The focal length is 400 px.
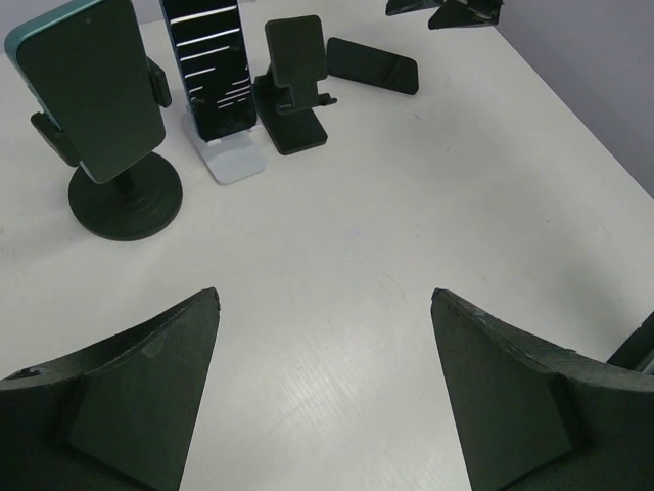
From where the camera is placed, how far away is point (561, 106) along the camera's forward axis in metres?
0.686

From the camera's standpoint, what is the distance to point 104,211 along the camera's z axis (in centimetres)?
40.8

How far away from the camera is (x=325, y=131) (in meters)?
0.537

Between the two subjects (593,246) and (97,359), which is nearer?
(97,359)

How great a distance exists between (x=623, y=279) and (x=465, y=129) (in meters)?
0.312

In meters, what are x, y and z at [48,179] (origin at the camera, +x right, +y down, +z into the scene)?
(-0.298, -0.077, 0.421)

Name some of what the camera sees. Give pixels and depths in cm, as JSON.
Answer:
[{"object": "white stand", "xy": [233, 163], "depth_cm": 47.8}, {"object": "teal phone", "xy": [93, 86], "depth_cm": 24.4}, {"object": "table", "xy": [409, 235], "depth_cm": 50.4}, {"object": "striped phone", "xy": [209, 67], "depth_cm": 38.9}, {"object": "black stand", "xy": [297, 97], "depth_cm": 46.5}, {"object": "round stand", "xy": [126, 199], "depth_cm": 41.6}]

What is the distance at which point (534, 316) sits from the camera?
50.1cm

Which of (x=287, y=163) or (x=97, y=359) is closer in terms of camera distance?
(x=97, y=359)

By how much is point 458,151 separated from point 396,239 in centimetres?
18.7

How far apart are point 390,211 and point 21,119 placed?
43.6cm

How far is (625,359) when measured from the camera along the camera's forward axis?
512mm

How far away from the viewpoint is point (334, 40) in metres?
0.601

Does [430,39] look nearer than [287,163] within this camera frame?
No

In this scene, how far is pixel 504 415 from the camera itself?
0.088 metres

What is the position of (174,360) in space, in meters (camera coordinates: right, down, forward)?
(-0.041, 0.029, 0.106)

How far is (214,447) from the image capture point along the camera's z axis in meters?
0.362

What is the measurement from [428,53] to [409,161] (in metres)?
0.230
